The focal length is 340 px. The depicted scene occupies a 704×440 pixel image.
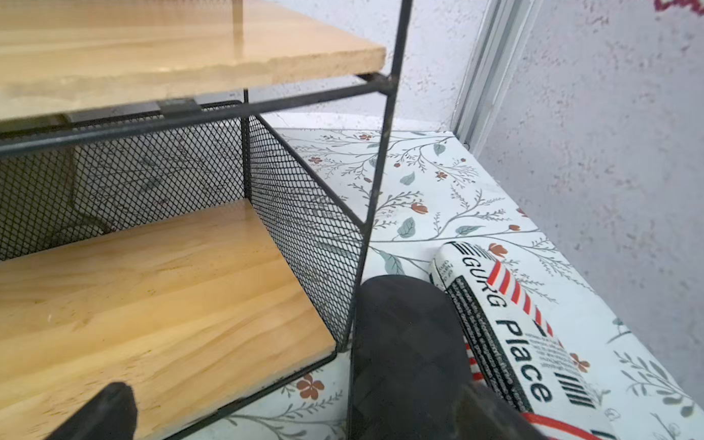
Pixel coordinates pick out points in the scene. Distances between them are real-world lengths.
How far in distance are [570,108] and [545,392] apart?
310 mm

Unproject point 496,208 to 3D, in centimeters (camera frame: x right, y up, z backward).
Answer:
(13.9, 1.1, -37.0)

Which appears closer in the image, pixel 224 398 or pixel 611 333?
pixel 224 398

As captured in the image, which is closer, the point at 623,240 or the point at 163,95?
the point at 163,95

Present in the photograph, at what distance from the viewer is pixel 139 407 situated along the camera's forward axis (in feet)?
0.512

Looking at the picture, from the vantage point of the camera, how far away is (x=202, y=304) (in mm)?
206

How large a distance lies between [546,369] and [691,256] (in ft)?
0.619

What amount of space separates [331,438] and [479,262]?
14.3 cm

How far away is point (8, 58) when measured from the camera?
0.073 meters

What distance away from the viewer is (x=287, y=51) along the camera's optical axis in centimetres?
10.2

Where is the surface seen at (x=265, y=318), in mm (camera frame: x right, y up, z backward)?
(-55, -57, -209)

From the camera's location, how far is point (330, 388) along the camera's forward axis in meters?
0.202

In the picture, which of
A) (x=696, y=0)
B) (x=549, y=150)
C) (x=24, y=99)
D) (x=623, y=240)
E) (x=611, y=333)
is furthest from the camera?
(x=549, y=150)

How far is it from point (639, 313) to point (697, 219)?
8.4 cm

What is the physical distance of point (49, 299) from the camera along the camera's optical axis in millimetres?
186

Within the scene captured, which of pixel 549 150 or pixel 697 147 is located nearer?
pixel 697 147

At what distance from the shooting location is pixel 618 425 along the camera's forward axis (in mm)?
224

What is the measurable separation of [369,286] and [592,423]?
120mm

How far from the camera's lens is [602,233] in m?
0.366

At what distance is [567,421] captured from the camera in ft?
0.591

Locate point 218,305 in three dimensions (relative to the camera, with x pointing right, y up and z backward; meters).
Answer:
(-0.086, -0.051, -0.208)

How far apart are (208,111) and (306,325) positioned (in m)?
0.152

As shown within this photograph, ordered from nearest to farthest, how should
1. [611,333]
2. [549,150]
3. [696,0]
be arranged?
[611,333] → [696,0] → [549,150]
